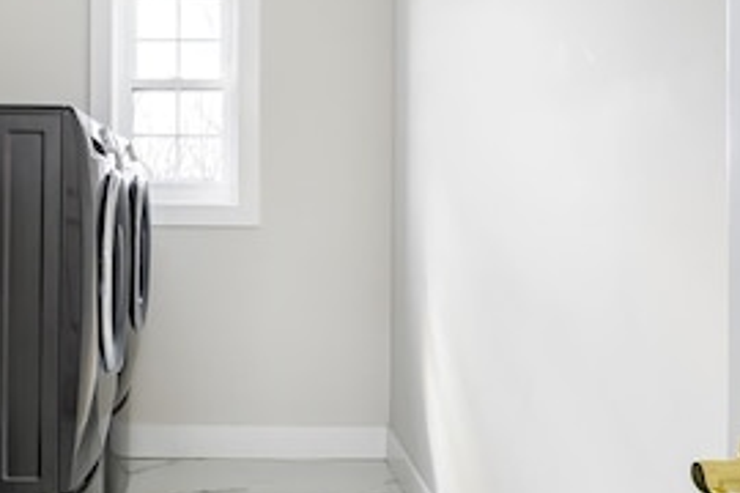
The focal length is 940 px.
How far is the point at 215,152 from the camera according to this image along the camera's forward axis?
4050 mm

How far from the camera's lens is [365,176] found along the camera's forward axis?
406cm

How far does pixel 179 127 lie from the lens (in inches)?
158

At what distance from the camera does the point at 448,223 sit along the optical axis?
3.01m

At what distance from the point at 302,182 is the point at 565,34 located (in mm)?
2191

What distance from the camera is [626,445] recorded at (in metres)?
1.66

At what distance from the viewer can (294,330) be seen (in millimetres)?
4042

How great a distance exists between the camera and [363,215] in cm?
407

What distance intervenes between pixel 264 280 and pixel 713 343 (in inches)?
110

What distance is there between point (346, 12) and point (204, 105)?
72 cm

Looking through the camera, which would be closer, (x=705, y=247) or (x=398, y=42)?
(x=705, y=247)

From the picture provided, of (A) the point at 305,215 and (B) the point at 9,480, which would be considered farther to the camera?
(A) the point at 305,215

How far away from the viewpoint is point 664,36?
1.52m

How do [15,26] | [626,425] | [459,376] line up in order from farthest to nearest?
[15,26]
[459,376]
[626,425]

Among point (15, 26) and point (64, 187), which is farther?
point (15, 26)

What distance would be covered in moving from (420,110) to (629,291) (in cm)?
188

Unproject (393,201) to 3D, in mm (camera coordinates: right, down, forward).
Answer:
(85, -191, 4023)

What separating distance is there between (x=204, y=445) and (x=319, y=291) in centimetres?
82

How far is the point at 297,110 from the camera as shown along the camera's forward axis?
4004 mm

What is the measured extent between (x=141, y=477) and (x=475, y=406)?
161 centimetres

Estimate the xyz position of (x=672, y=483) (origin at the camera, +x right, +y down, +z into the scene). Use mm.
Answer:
(444, 355, 1501)

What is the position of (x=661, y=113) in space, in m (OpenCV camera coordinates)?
(0.44, -0.20, 1.53)

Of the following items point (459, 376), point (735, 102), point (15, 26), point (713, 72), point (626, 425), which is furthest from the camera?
point (15, 26)
